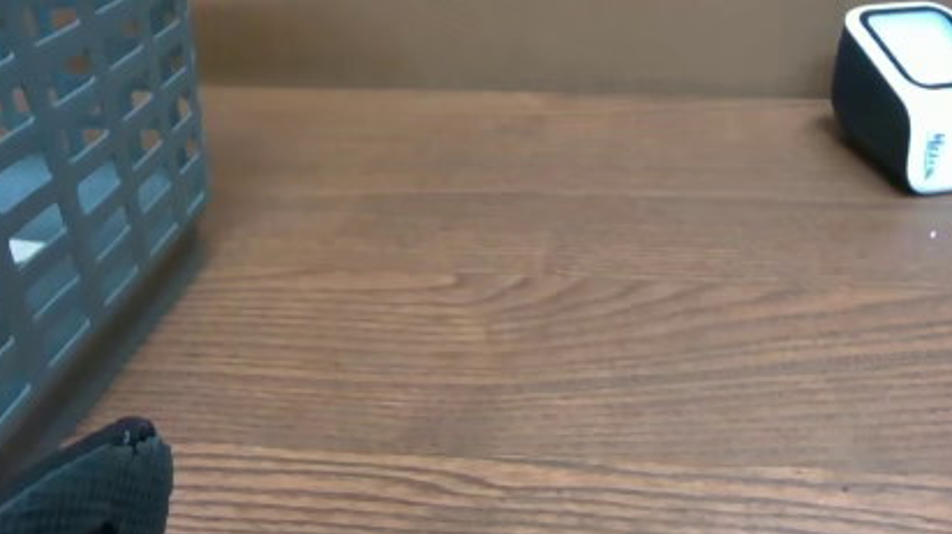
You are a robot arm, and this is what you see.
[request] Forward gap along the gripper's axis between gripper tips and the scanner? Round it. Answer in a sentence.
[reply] Projected onto the approach axis, the distance from the fingertips to the scanner comes to 37 centimeters.
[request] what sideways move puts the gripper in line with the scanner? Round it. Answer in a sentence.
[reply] The lateral shift required before the jaws line up with the scanner is 23 centimeters right.
